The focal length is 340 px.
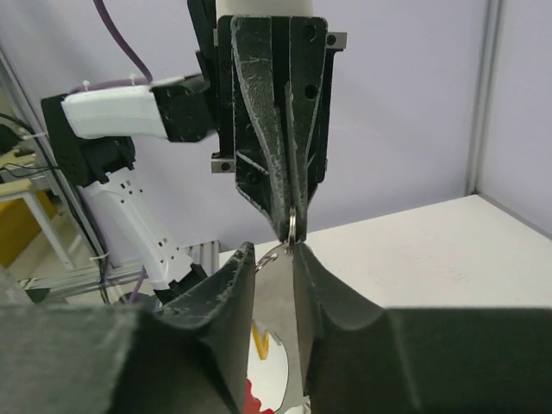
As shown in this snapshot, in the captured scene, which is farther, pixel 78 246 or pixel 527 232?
pixel 78 246

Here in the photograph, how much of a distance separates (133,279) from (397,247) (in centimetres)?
63.7

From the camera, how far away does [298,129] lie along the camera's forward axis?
17.3 centimetres

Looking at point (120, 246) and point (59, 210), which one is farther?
point (59, 210)

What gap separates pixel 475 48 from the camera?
2.531 feet

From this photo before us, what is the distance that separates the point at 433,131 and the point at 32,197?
1.99 metres

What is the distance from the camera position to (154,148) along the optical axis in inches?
29.90

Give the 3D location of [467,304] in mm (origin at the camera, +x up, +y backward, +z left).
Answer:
(-167, -583, -332)

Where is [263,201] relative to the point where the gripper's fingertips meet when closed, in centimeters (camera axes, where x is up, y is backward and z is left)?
(2.2, -4.7, 0.7)

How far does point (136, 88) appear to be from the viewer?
351 mm

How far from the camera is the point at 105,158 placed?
467 mm

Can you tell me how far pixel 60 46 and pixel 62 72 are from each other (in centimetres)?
4.7

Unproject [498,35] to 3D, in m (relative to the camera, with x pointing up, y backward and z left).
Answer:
(0.389, -0.744, -0.497)

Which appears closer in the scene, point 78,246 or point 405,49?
point 405,49

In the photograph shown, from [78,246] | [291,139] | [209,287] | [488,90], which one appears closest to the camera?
[209,287]

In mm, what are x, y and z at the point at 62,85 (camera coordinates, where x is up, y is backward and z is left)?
(249, -668, 432)

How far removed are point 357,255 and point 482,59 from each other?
0.55 m

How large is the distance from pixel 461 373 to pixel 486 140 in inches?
39.23

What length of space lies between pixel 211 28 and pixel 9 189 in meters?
1.98

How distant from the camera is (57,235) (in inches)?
76.87

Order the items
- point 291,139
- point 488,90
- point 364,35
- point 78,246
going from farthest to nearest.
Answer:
point 78,246 > point 488,90 > point 364,35 > point 291,139

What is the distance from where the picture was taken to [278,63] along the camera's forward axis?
0.18 m

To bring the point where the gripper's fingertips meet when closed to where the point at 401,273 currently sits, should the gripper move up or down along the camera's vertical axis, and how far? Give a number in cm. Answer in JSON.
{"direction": "down", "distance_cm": 11.3}

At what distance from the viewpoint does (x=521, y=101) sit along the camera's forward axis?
2.383ft

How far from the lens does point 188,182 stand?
2.666 feet

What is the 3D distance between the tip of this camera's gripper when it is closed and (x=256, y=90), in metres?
0.09

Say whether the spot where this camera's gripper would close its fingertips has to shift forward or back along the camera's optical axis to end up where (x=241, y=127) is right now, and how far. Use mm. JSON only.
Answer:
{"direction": "forward", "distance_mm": 55}
